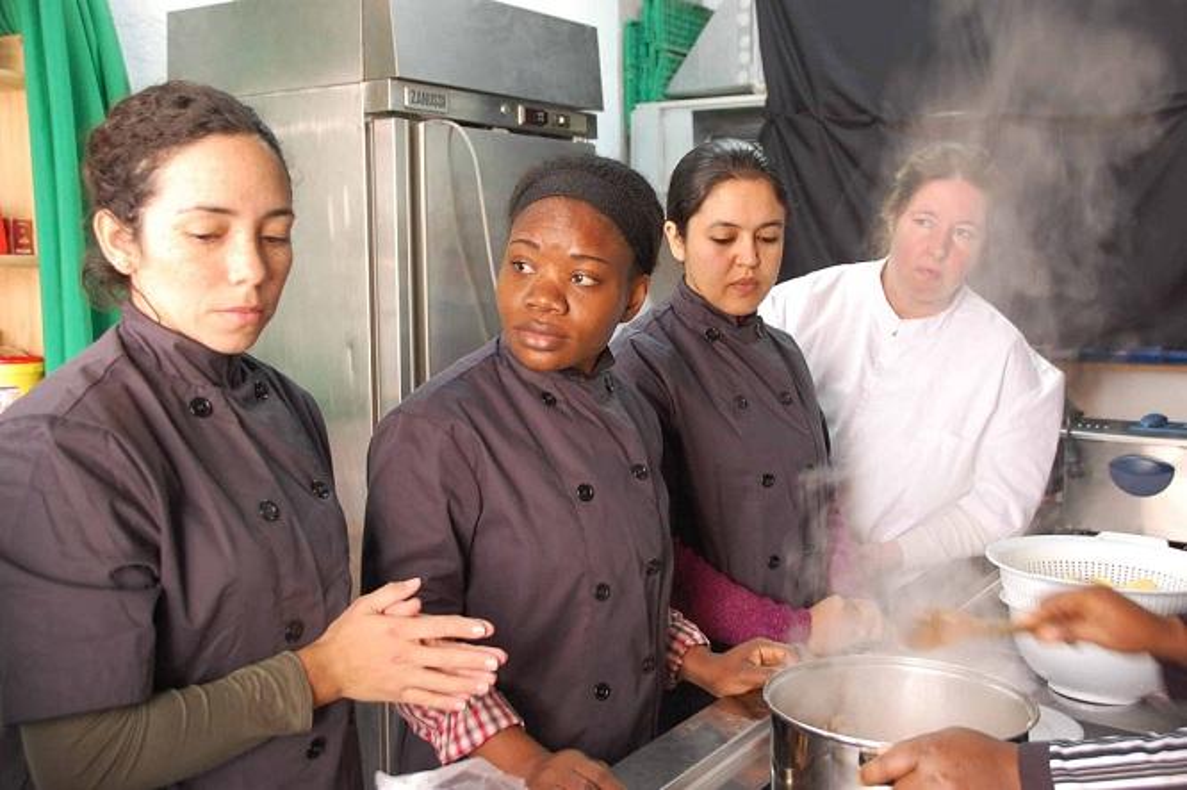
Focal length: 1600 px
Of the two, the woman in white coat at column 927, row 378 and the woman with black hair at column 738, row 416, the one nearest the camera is the woman with black hair.
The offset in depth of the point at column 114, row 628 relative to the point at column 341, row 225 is -1.29 m.
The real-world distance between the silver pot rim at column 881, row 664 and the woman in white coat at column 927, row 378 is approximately 0.88 m.
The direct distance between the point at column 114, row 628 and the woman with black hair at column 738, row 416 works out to 0.90 m.
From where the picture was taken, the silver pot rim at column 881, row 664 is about 1.62 m away.
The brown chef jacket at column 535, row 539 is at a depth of 1.67 m.
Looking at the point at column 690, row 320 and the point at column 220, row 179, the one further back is the point at column 690, row 320.
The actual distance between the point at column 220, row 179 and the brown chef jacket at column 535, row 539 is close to 0.49 m.
